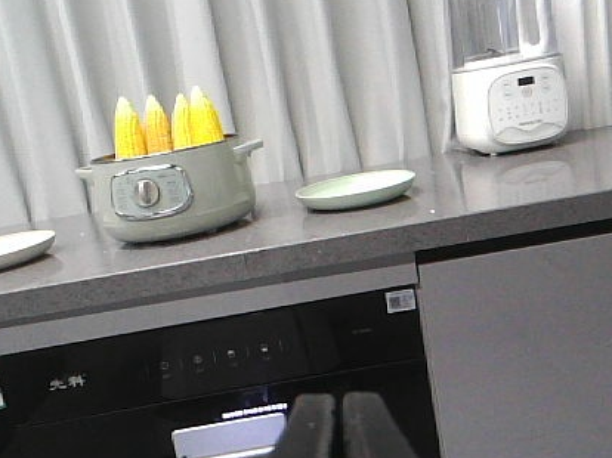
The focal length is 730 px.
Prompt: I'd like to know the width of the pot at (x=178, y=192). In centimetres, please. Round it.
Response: 12 cm

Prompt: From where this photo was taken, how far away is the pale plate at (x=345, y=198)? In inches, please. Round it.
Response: 44 in

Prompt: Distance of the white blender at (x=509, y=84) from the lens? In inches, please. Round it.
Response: 53 in

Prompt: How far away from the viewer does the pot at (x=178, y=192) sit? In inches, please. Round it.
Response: 42 in

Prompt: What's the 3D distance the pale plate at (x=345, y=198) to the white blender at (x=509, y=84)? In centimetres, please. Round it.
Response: 45 cm

